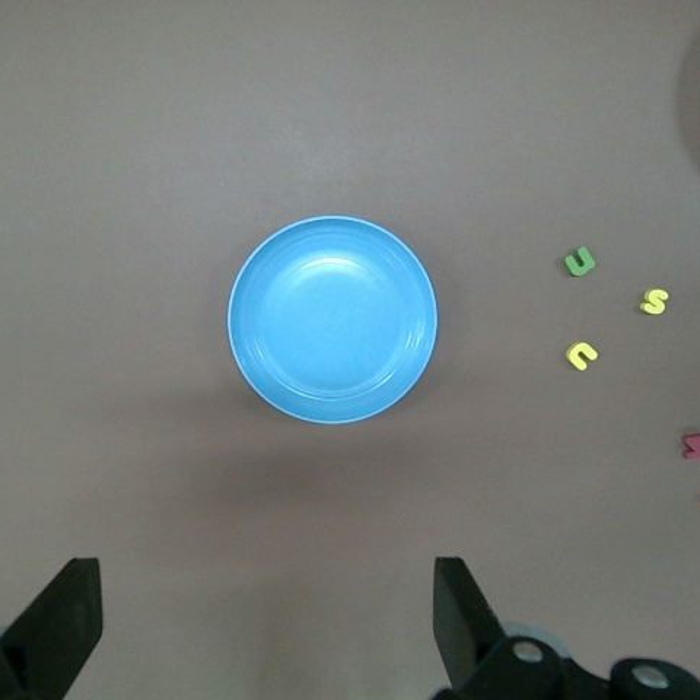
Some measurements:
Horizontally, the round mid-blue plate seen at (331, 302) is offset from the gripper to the right.
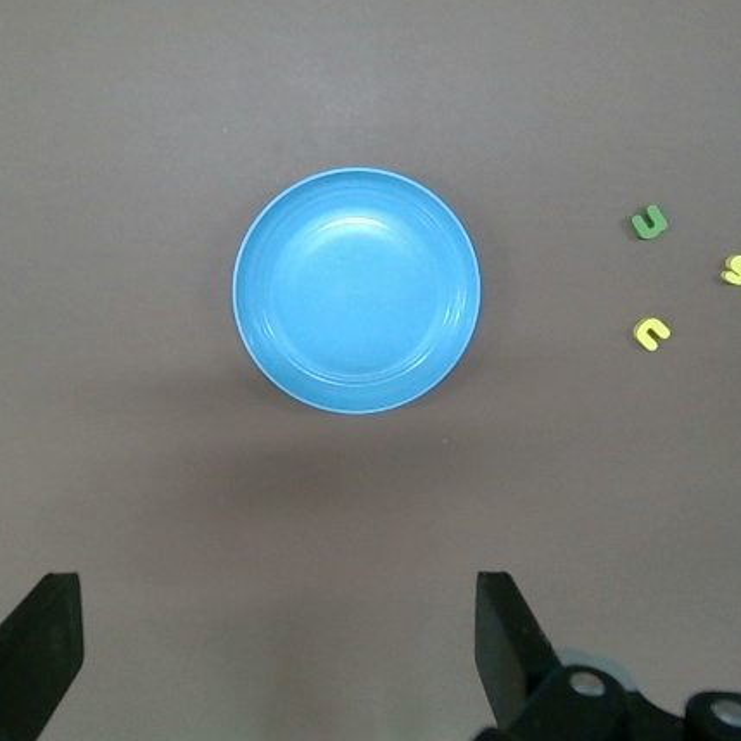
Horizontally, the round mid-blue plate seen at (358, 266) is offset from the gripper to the right.
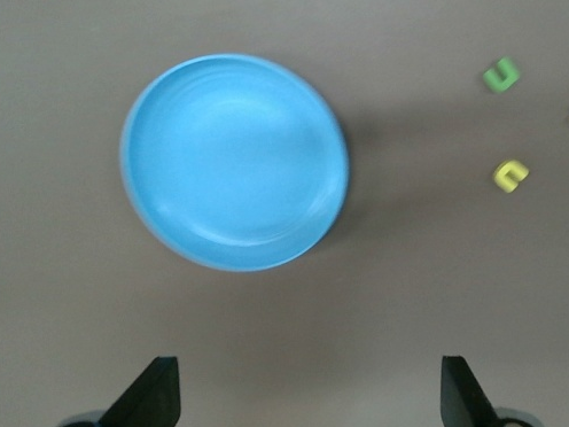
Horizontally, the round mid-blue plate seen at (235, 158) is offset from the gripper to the left.
